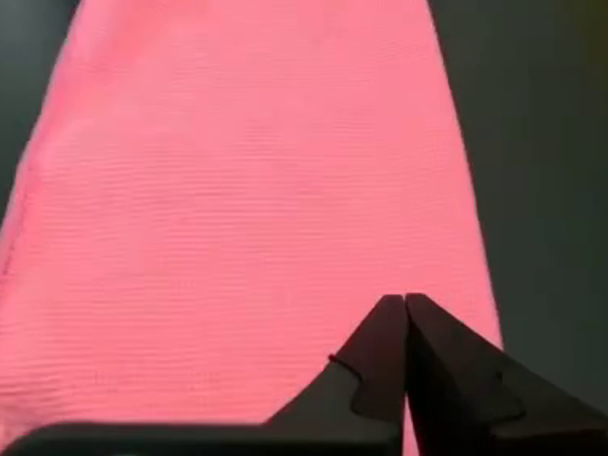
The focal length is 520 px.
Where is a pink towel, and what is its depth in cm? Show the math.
Position in the image: (244, 194)
Opposite edges: (3, 223), (453, 114)
Apparent span = √((453 - 3)² + (223 - 114)²) = 463 px
True span ≈ 16.3 cm
Depth = focal length · true span / apparent span = 520 · 16.3 / 463 = 18.3 cm
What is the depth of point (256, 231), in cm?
17.5
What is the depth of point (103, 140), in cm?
18.7
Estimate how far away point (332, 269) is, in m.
0.168
